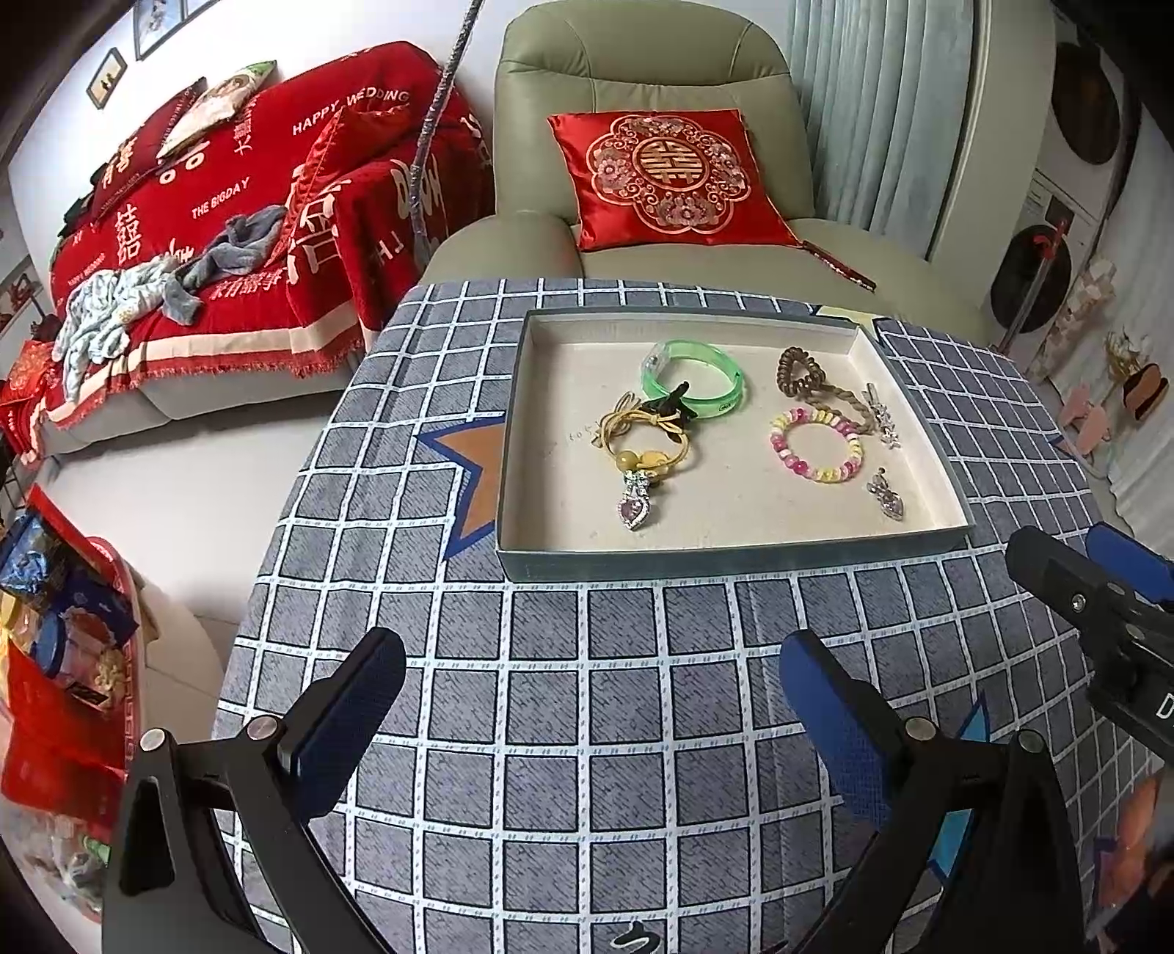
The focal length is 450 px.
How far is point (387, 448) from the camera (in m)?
0.294
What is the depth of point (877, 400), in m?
0.313
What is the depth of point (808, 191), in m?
0.838
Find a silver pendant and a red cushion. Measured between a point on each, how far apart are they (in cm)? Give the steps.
Silver pendant: at (633, 508), depth: about 25.0 cm
Red cushion: at (654, 177), depth: about 66.1 cm
Difference in the image plane: about 59.7 cm
Depth difference = 66.1 - 25.0 = 41.1 cm
Distance = sqrt(difference in the image plane^2 + depth difference^2) = sqrt(59.7^2 + 41.1^2) = 72.5 cm
